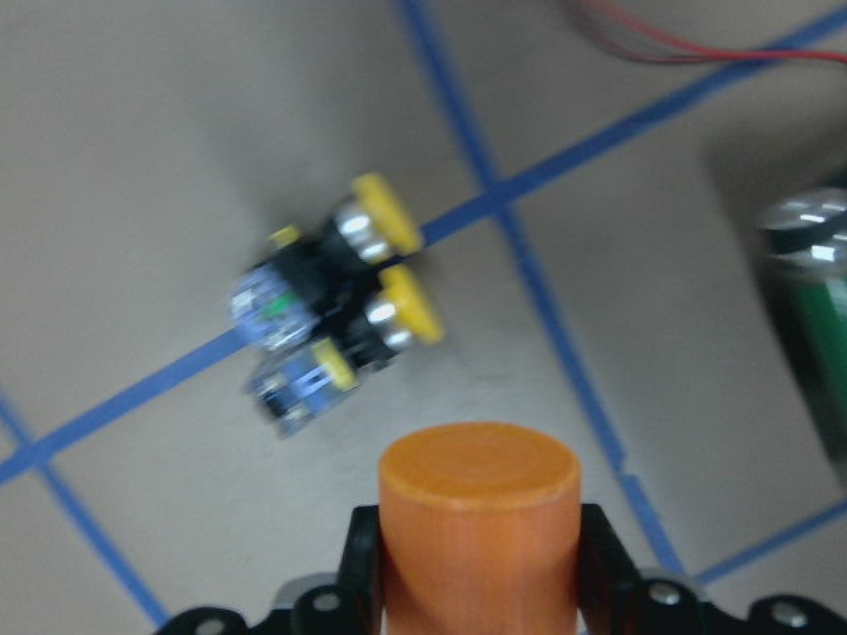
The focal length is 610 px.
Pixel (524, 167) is 0.0 inches above the table.
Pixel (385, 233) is 1.2 inches above the table.
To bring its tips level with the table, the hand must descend 5.1 inches.
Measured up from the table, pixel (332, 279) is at 1.0 inches.
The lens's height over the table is 10.6 inches.
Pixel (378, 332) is 1.4 inches above the table.
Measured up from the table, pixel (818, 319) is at 0.7 inches.
